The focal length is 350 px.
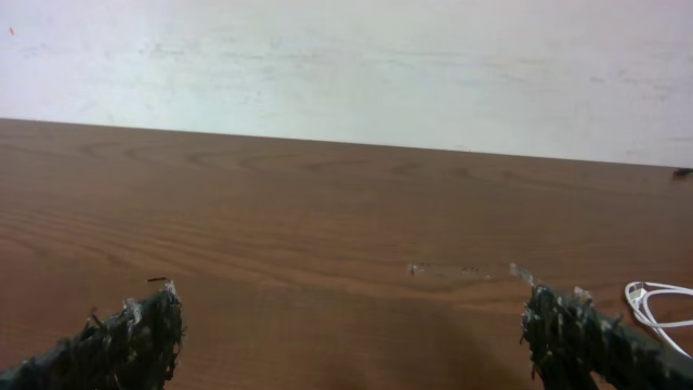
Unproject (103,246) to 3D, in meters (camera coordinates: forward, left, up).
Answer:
(0.374, 0.258, -0.057)

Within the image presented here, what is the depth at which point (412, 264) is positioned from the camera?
359mm

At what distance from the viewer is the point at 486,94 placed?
54.8 cm

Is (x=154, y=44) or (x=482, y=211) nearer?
(x=482, y=211)

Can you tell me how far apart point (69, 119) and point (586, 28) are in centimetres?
90.9

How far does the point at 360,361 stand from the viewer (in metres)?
0.265

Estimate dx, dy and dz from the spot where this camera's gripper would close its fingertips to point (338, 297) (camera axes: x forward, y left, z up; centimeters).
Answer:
(22.5, 0.4, -6.0)

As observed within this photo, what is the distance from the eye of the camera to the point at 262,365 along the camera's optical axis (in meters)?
0.262

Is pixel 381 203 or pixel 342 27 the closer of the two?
pixel 381 203

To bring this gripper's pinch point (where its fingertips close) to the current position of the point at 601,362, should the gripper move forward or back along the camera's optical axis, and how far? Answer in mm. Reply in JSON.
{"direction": "back", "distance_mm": 31}

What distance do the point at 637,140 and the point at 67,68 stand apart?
38.68 inches

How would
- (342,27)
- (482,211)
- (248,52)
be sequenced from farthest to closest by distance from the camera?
(248,52), (342,27), (482,211)

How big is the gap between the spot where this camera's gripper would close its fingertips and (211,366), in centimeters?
21.4

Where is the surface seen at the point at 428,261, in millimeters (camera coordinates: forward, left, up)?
(362, -88, -70)

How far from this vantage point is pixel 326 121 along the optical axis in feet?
1.995

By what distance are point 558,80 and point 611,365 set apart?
0.575 metres

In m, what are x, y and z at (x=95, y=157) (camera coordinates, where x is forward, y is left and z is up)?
(0.559, 0.398, 0.058)

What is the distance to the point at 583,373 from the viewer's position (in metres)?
0.067

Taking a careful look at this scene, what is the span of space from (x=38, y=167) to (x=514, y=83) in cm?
73.6

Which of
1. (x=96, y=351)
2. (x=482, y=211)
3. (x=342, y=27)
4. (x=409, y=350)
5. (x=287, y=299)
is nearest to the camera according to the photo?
(x=96, y=351)

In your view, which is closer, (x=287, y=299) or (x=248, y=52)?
(x=287, y=299)

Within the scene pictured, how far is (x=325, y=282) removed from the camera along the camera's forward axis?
1.102 feet

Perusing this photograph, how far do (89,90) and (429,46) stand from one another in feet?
2.028

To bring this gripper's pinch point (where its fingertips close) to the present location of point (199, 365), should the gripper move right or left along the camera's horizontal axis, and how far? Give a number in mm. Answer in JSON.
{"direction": "left", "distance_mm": 107}

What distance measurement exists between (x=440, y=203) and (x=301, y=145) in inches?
10.50

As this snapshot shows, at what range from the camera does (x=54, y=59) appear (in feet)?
2.071

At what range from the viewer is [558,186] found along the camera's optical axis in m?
0.503
